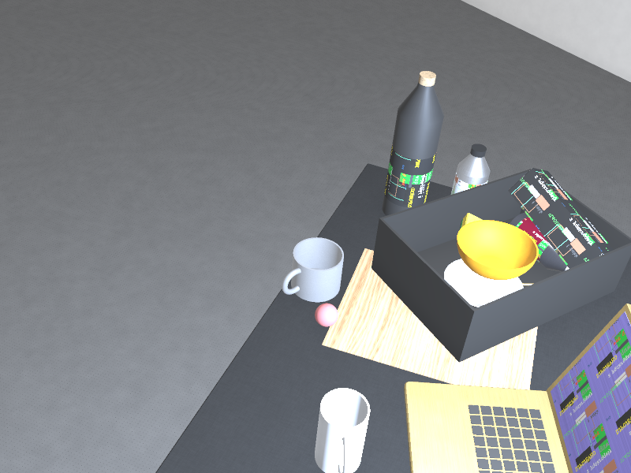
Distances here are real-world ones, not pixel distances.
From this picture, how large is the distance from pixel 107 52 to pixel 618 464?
3.596 meters

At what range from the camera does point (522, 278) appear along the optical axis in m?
1.353

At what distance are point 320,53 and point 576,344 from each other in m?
3.137

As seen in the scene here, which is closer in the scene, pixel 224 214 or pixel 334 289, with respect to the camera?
pixel 334 289

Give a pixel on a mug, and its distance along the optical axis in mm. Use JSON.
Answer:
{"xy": [312, 279], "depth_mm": 1238}

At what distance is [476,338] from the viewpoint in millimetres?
1165

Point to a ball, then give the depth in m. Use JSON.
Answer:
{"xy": [326, 314], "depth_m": 1.200}

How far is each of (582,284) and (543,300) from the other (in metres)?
0.097

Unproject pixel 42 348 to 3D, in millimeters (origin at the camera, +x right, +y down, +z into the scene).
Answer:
(-873, 356, 2282)

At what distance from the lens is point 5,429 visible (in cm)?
204.4

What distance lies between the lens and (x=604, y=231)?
1.323m

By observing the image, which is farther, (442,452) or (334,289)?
(334,289)

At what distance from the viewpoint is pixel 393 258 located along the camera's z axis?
50.02 inches

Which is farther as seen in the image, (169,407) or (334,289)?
(169,407)

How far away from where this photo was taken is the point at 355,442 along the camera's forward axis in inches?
37.86

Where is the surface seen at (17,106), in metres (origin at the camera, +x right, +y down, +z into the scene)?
(-1.419, -0.618, 3.407)

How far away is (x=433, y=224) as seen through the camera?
4.476 feet

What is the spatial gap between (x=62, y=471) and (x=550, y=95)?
3090 millimetres

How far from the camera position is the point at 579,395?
1.052 metres
